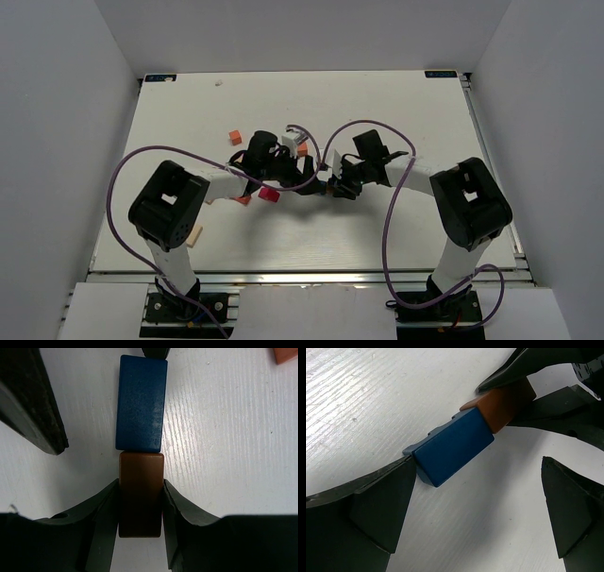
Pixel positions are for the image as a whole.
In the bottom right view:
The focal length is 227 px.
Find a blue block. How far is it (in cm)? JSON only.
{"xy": [452, 446], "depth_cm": 15.9}
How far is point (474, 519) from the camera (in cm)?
19.8
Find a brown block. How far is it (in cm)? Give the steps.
Location: (504, 405)
Edge pixels: (491, 390), (509, 421)
Size in the image = √((509 − 491)² + (421 − 390)²) = 36 px
Actual size ≈ 3.0 cm
Depth = focal length × actual size / size in the image = 227 × 3.0 / 36 = 18.9 cm
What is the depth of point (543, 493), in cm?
24.4
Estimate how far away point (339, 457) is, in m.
0.146
